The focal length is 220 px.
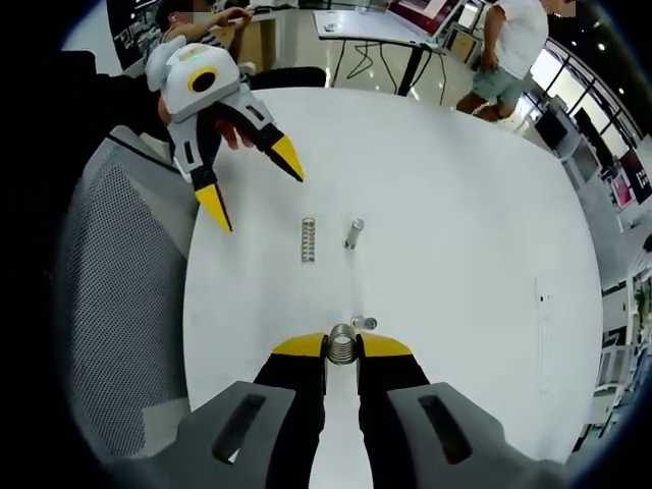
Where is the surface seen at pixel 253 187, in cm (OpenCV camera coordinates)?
(-11.4, -7.4, 28.1)

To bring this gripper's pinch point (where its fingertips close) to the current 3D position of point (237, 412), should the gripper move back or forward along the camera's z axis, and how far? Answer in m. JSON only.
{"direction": "back", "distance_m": 0.083}

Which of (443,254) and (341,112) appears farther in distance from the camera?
(341,112)

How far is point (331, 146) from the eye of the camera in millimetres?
323

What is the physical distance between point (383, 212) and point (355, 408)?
24.9 centimetres

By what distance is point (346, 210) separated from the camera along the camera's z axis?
0.918ft

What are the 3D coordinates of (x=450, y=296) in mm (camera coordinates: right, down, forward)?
(152, 74, 247)

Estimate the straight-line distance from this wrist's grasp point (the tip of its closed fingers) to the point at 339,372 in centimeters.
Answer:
11.3

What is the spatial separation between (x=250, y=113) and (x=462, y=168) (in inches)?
14.29

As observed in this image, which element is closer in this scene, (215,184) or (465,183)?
(215,184)

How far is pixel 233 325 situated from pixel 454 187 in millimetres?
382

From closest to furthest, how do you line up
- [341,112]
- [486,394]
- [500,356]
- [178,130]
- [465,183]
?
1. [178,130]
2. [486,394]
3. [500,356]
4. [465,183]
5. [341,112]

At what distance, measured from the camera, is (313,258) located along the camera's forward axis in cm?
24.9

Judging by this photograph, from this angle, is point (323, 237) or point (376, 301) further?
point (323, 237)

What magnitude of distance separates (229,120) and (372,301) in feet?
0.837

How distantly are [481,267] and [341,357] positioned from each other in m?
0.272

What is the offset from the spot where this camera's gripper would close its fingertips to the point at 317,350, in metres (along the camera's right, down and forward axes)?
(-0.012, -0.010, -0.035)

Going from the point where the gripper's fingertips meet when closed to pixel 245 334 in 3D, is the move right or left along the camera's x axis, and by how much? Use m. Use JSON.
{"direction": "left", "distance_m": 0.104}

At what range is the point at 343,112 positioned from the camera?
1.189 ft

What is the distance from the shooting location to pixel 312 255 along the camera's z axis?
0.823ft

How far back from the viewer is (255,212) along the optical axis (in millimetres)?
267

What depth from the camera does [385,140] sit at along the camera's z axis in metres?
0.341

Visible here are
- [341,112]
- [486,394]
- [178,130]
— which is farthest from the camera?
[341,112]

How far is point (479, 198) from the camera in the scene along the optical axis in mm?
319

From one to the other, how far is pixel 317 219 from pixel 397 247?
0.108m

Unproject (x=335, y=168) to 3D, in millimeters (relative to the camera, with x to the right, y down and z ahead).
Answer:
(1, -106, 305)

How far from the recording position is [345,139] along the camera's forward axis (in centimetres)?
33.2
